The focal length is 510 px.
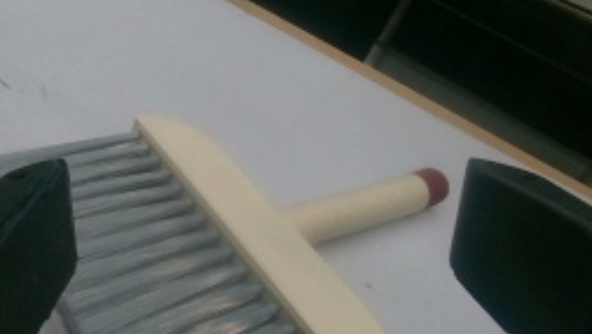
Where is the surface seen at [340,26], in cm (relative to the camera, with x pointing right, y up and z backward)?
(14.6, 48.2, -178.9)

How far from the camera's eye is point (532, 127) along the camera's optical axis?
5.523ft

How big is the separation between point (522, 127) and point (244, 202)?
5.401ft

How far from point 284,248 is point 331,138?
15.7cm

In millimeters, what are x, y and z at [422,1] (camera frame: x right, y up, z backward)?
(380, 509, -1632)

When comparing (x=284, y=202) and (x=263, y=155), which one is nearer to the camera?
(x=284, y=202)

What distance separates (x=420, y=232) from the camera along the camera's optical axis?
1.006ft

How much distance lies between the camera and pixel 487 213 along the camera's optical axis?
95 millimetres

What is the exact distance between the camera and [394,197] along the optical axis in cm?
28.4

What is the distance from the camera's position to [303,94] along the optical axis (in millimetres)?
390

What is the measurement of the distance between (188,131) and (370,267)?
112 millimetres

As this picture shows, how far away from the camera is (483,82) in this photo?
1.679 meters

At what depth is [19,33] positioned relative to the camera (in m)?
0.291

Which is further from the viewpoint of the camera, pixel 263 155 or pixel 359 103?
pixel 359 103

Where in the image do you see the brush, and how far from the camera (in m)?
(244, 279), 0.196 m

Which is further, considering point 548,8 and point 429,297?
point 548,8

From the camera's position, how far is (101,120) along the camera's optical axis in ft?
0.847

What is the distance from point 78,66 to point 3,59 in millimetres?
42
